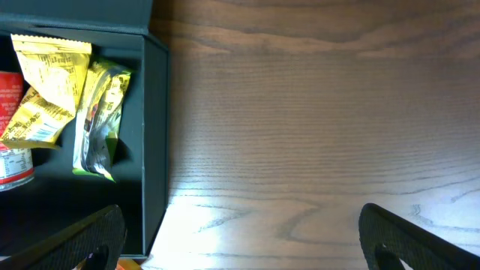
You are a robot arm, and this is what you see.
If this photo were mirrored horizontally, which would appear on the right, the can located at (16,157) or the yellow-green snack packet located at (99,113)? The can
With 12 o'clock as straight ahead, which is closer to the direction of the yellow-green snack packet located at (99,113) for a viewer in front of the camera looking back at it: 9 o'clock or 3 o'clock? 3 o'clock
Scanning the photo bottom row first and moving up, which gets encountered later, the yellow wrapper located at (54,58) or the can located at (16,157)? The yellow wrapper
